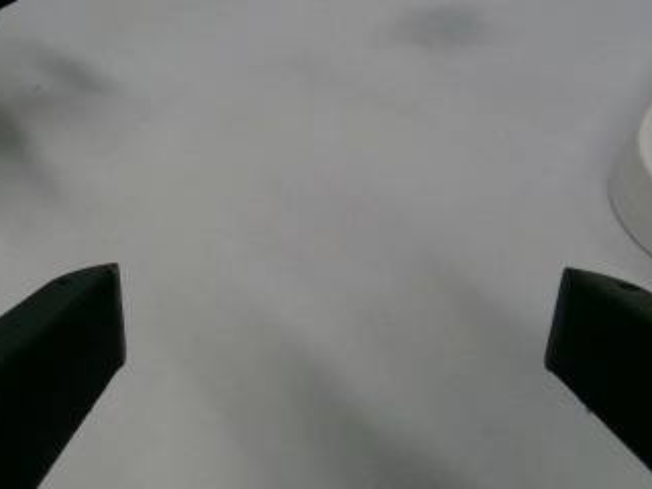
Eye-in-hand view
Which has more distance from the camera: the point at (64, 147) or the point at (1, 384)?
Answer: point at (64, 147)
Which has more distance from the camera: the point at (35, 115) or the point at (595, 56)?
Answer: point at (35, 115)
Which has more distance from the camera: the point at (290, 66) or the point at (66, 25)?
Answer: point at (66, 25)
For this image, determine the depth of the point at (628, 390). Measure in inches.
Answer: 3
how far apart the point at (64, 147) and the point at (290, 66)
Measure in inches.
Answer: 7
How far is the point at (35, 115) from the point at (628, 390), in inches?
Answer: 15
